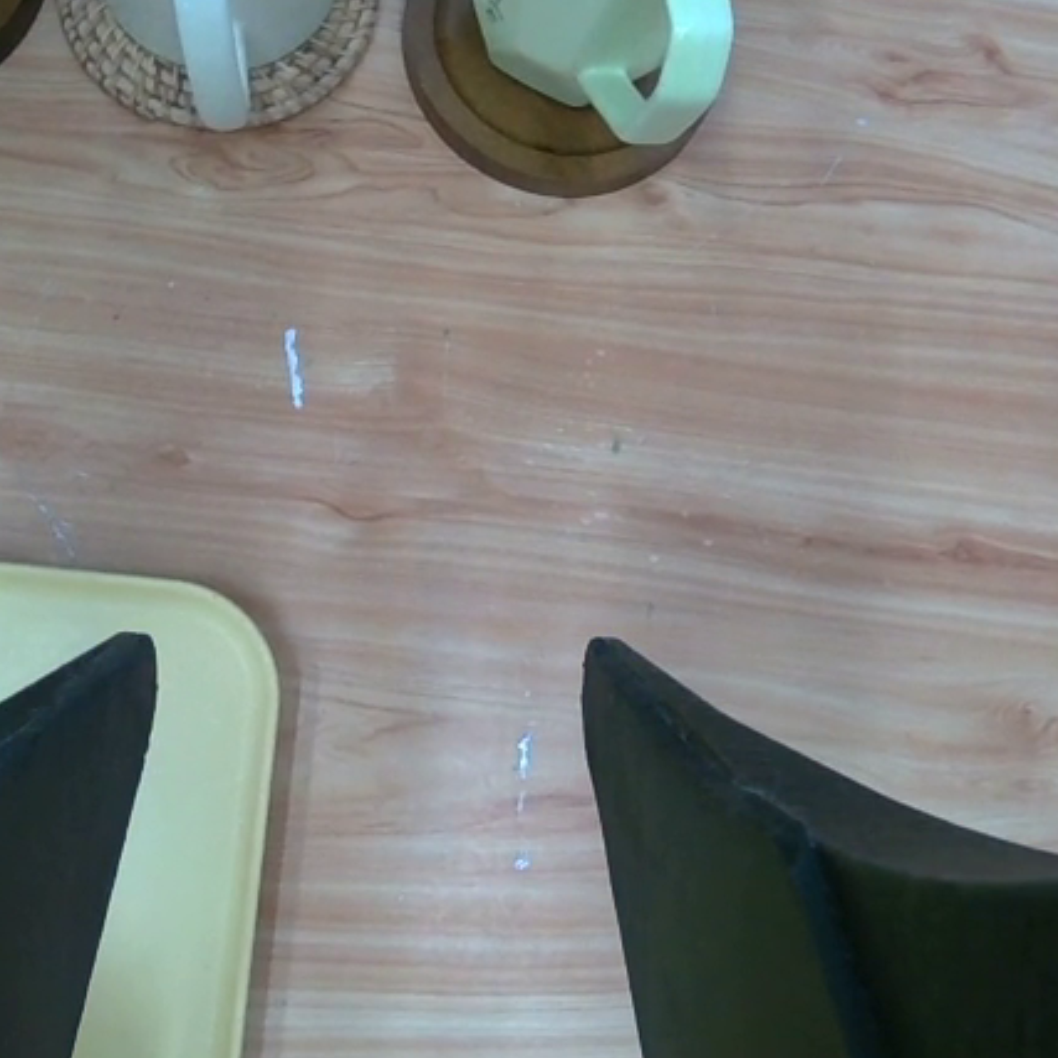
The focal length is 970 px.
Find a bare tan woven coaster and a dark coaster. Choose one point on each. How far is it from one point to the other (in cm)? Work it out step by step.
Bare tan woven coaster: at (147, 83), depth ≈ 31.1 cm
Dark coaster: at (548, 147), depth ≈ 31.5 cm
Gap in the image plane ≈ 13.2 cm
Depth gap = 31.5 - 31.1 = 0.4 cm
Total distance = √(gap in the image plane² + depth gap²) = √(13.2² + 0.4²) = 13.2 cm
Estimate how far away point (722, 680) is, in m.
0.309
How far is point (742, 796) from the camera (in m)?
0.085
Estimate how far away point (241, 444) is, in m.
0.305
